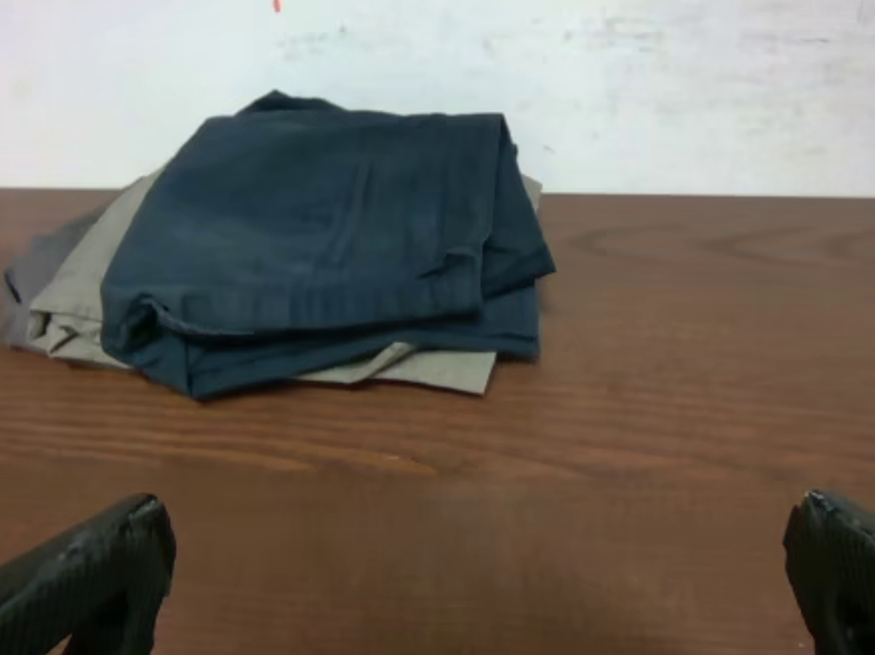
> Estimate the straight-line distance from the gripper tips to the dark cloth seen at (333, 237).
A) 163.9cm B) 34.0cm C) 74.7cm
B
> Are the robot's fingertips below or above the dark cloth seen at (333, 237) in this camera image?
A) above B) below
B
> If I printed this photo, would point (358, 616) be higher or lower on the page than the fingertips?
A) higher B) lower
B
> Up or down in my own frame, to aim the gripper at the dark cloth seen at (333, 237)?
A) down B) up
A
